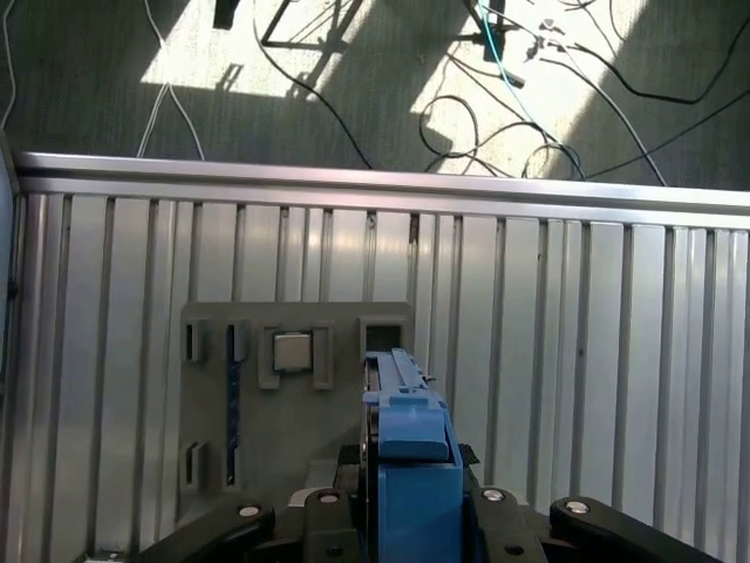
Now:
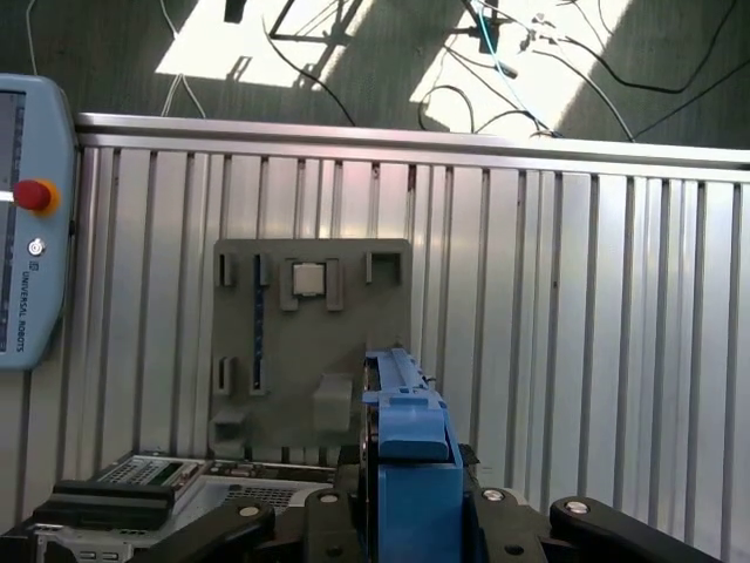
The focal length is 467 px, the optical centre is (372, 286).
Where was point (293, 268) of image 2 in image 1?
[274, 338]
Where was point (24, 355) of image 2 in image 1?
out of view
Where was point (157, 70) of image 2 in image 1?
[142, 79]
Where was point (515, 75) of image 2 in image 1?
[521, 85]
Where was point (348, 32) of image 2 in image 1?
[345, 38]
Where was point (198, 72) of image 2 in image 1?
[186, 81]
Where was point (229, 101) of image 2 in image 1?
[218, 112]
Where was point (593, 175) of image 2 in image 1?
[626, 225]
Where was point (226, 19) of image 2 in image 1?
[216, 25]
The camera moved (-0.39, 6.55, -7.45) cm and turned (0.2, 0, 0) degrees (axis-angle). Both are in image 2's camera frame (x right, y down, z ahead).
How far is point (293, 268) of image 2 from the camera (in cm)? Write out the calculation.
In image 1: (274, 338)
Lens distortion: small
With the camera's turn undone = (274, 338) rotated by (-0.2, 0, 0) degrees = (274, 340)
Shift in y = 340 − 268 = 72 px
Pixels from centre = 340 − 286 = 54 px
Depth = (focal length × move down − pixels from centre × move ahead) ÷ shift = (467 × 6.55 − 54 × (-7.45)) ÷ 72 = (3058.85 − (-402.3)) ÷ 72 = 3461.15 ÷ 72 = 48.1 cm
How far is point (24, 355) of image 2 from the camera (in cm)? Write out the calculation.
In image 1: out of view, so can't triangulate
Estimated depth ≈ 45.7 cm
